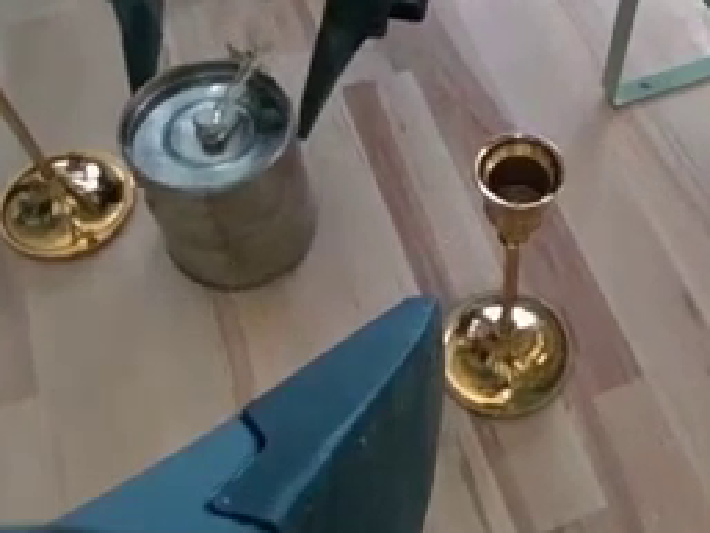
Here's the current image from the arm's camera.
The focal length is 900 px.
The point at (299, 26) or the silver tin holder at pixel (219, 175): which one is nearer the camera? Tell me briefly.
The silver tin holder at pixel (219, 175).

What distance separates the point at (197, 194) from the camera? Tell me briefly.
Close to 0.411 m.

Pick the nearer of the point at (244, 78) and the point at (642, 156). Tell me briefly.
I'd say the point at (244, 78).

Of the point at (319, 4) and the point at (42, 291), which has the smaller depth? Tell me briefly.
The point at (42, 291) is in front.

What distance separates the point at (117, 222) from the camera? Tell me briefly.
Estimated at 0.501 m.

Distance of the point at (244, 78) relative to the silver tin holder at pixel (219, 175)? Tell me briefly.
Close to 0.051 m.

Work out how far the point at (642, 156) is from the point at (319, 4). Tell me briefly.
About 0.228 m.

